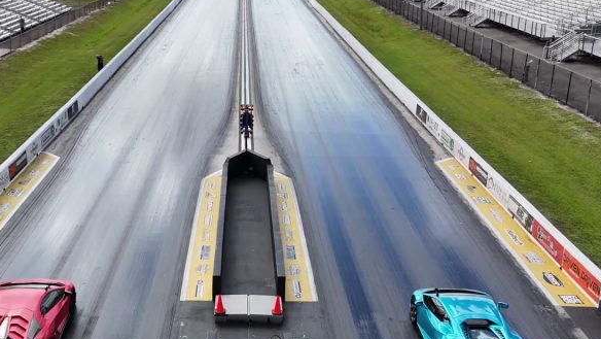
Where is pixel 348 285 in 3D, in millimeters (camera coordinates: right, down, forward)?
(1166, 2872, 18084)

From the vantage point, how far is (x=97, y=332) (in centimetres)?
1526

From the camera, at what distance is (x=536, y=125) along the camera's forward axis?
33710 mm

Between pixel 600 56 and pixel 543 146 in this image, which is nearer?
pixel 543 146

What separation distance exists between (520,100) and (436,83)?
5.35 metres

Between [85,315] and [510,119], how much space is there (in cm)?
2443

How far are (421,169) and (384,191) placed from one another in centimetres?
295

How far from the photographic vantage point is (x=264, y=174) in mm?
25175

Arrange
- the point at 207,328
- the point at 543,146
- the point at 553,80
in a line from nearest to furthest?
the point at 207,328
the point at 543,146
the point at 553,80

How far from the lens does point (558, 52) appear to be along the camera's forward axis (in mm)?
48430

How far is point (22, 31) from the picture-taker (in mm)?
57524

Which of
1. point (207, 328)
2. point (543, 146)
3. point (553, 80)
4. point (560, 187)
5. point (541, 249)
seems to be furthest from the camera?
point (553, 80)

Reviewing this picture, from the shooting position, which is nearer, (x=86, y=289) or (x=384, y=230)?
(x=86, y=289)

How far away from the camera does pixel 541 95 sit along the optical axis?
39.0 metres

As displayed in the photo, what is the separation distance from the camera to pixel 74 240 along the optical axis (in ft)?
65.3

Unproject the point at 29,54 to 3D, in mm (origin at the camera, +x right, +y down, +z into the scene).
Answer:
(-18404, -7854, 48487)

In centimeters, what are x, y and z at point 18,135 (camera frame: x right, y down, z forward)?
(-1174, -143, 2952)

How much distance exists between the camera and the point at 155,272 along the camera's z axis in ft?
59.7

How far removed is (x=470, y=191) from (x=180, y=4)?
59.4m

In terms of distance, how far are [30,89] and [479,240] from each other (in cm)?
2700

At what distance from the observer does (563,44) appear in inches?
1909

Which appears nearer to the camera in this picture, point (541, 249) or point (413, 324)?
point (413, 324)

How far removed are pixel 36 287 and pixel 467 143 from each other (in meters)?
19.7
